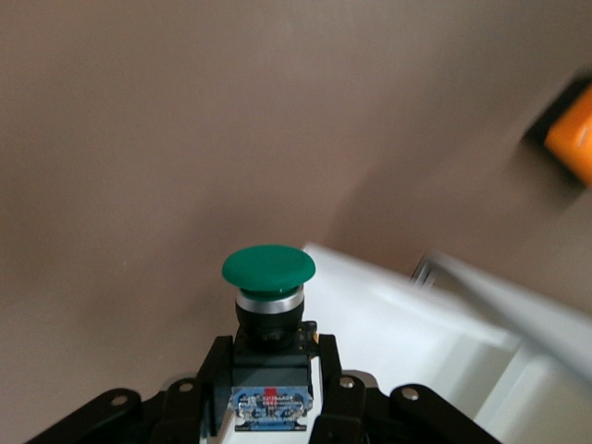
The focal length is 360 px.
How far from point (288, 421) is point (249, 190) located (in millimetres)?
221

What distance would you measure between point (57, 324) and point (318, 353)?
34.0cm

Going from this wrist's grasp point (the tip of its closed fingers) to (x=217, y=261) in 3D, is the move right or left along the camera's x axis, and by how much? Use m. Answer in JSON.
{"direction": "left", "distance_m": 0.068}

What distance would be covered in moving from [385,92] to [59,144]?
294 millimetres

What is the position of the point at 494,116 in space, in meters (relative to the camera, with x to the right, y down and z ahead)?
(0.179, -0.098, 0.324)

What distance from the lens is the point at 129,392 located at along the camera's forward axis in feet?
0.363

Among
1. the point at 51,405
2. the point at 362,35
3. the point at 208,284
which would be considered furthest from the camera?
the point at 51,405

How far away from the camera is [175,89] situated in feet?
1.014

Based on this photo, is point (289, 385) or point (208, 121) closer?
point (289, 385)

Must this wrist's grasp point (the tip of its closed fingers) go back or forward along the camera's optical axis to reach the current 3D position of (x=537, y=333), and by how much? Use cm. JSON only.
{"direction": "forward", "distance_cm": 5.1}

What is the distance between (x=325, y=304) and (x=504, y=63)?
0.862 ft

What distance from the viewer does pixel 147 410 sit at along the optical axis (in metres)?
0.111

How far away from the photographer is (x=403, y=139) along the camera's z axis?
32.8 cm

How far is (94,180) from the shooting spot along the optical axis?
32.7 cm

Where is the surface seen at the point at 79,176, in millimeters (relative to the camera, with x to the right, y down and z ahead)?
(-201, -43, 325)

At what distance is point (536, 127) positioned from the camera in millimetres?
327

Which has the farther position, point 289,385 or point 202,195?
point 202,195

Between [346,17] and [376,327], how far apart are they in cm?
26.0

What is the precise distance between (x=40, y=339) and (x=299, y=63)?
0.377 m

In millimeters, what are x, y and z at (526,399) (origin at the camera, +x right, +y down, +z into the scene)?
(260, 200, 404)

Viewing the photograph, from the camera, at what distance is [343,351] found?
292mm

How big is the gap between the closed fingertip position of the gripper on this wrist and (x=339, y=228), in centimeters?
19.9

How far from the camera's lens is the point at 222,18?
296 mm

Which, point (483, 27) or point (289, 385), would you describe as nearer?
point (289, 385)

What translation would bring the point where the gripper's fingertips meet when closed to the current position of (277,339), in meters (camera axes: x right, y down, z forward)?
(0.003, -0.014, -0.021)

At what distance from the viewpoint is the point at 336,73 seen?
311 millimetres

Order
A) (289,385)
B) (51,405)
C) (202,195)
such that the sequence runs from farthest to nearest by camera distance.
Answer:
1. (51,405)
2. (202,195)
3. (289,385)
